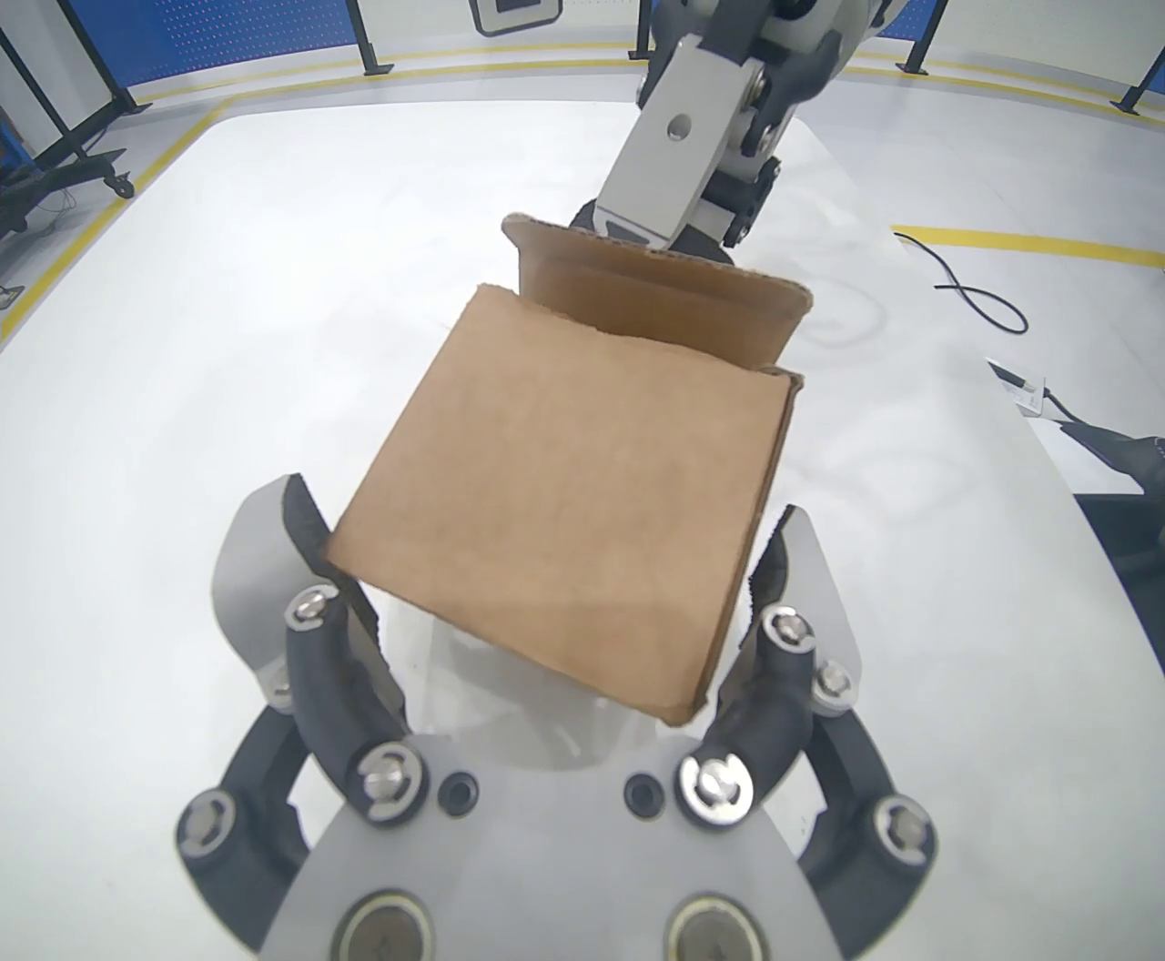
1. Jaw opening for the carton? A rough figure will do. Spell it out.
Nine centimetres
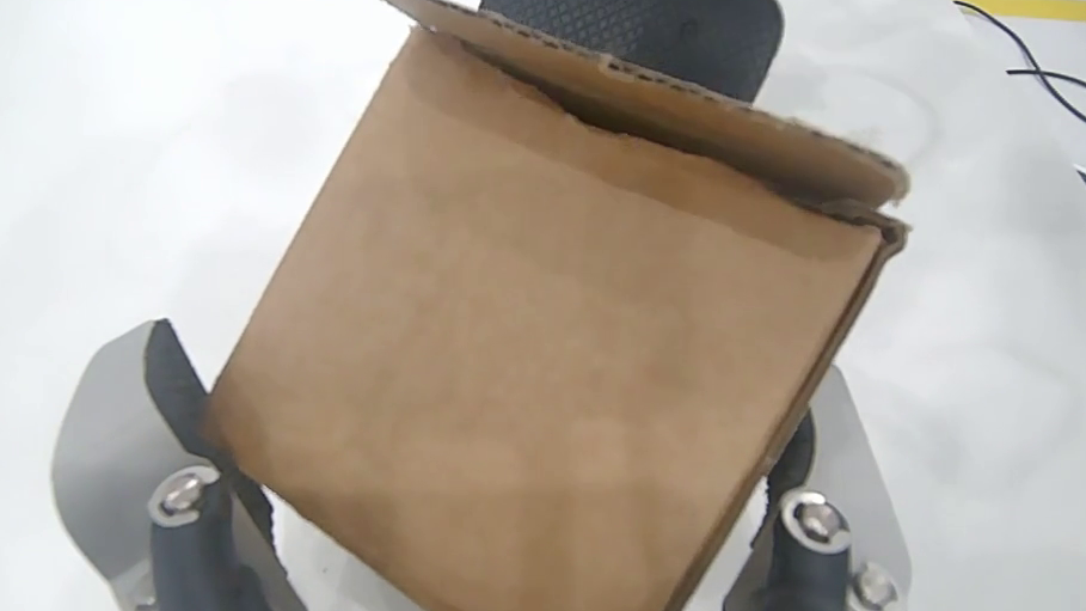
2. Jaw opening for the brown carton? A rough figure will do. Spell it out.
Eight centimetres
